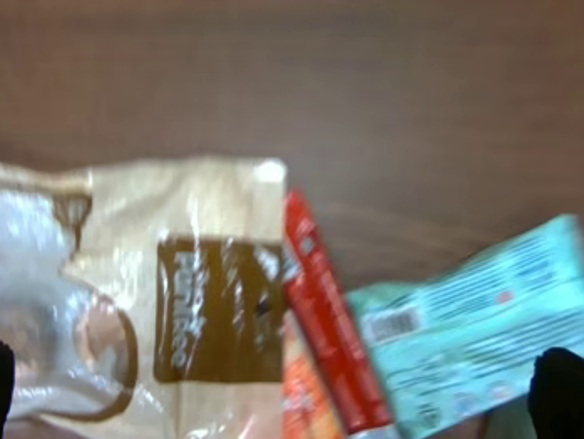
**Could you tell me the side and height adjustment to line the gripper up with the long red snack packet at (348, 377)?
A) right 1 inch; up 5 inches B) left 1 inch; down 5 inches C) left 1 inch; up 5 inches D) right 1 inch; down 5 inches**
D)

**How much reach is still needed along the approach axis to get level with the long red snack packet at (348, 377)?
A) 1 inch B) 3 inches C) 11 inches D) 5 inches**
D)

